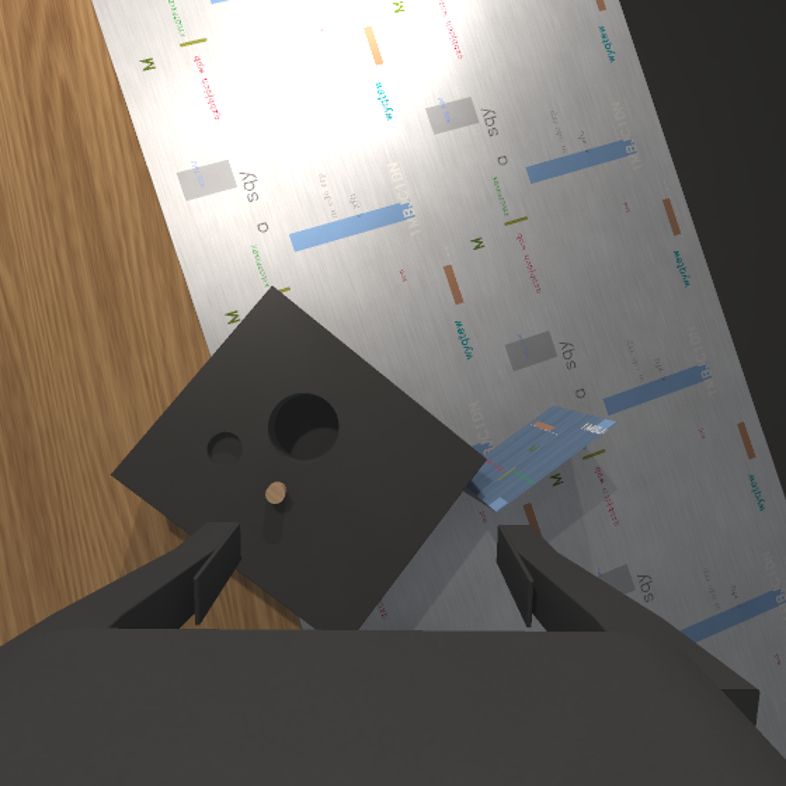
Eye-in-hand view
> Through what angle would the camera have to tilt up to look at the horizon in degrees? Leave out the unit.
83
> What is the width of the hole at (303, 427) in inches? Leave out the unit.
1.3
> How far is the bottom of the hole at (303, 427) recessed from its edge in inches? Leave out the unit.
1.0
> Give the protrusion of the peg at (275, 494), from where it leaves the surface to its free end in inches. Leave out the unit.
0.3
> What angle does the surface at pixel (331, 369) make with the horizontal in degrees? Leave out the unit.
0
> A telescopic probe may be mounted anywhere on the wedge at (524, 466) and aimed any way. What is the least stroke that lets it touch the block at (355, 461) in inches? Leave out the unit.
0.2
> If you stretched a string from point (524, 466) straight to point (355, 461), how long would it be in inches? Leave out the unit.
3.5
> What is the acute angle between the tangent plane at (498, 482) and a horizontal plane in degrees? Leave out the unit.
79
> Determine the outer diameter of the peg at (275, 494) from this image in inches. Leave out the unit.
0.3
